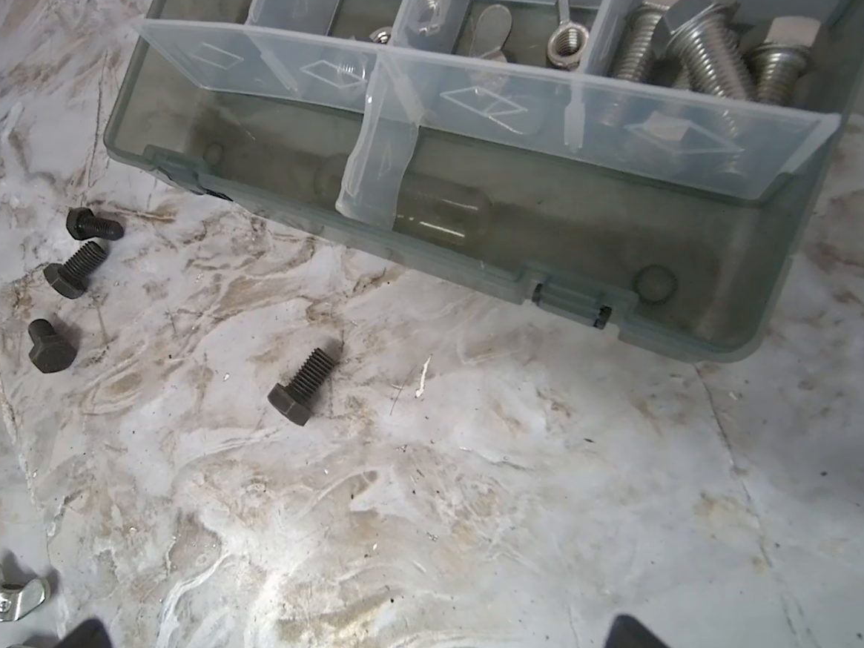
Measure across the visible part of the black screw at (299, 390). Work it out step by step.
True span: about 3.4 cm
Edges: (282, 414), (327, 354)
Apparent span = sqrt((327 - 282)^2 + (414 - 354)^2) = 75 px
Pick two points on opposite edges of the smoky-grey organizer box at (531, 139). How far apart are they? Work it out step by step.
True span: about 29.8 cm
Edges: (104, 139), (836, 139)
Apparent span = 836 - 104 = 732 px
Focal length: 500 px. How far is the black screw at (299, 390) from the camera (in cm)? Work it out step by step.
Distance = focal length * true span / apparent span = 500 * 3.4 / 75 = 22.7 cm
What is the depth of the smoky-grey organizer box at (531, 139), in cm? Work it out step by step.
Distance = focal length * true span / apparent span = 500 * 29.8 / 732 = 20.4 cm
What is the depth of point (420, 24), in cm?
20.7
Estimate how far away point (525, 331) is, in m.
0.218
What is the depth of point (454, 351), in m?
0.228
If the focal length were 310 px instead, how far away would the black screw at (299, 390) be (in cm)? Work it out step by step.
Distance = focal length * true span / apparent span = 310 * 3.4 / 75 = 14.1 cm
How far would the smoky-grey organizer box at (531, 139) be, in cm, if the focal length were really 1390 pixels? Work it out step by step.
Distance = focal length * true span / apparent span = 1390 * 29.8 / 732 = 56.6 cm
